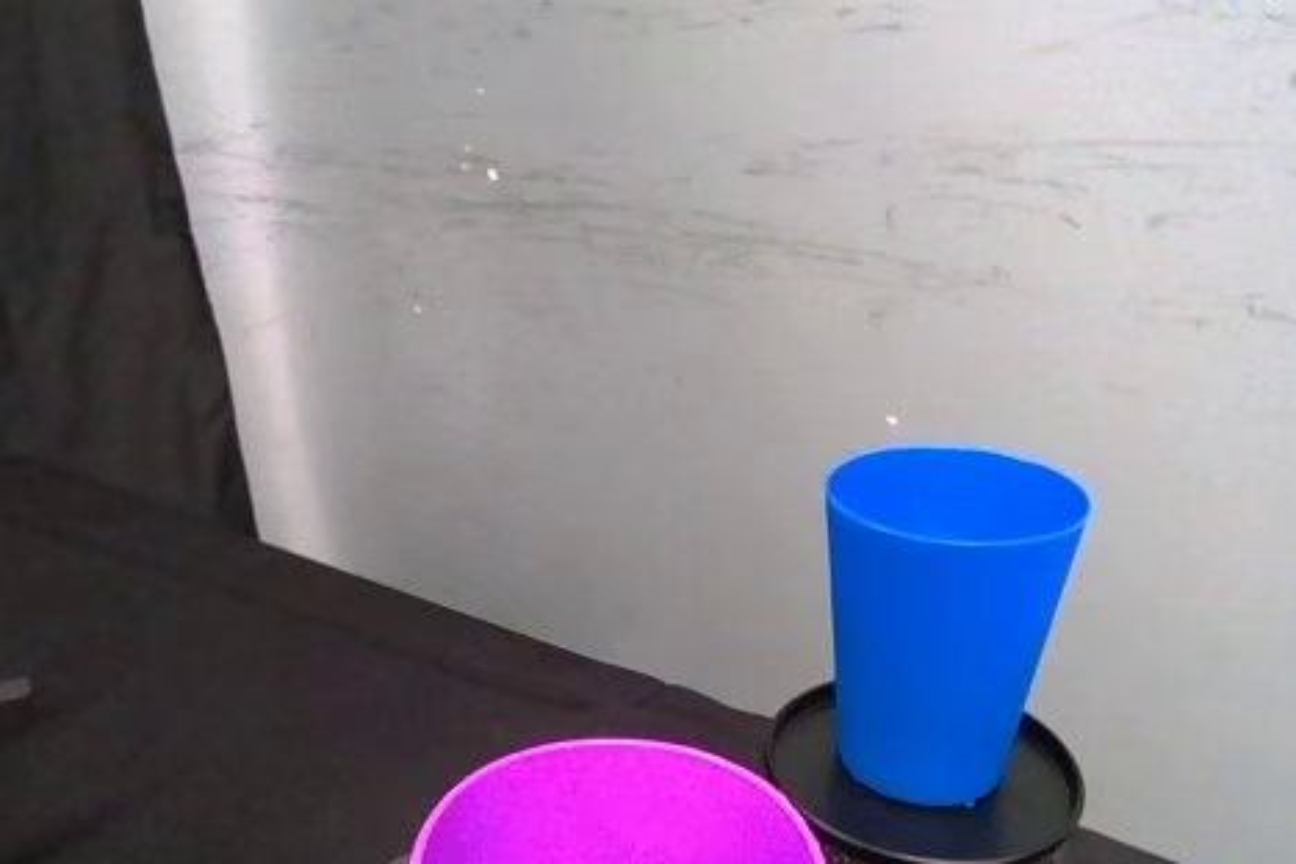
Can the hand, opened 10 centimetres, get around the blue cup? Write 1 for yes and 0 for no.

1

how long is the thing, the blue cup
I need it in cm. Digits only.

9.5

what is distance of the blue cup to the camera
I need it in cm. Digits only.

24.6

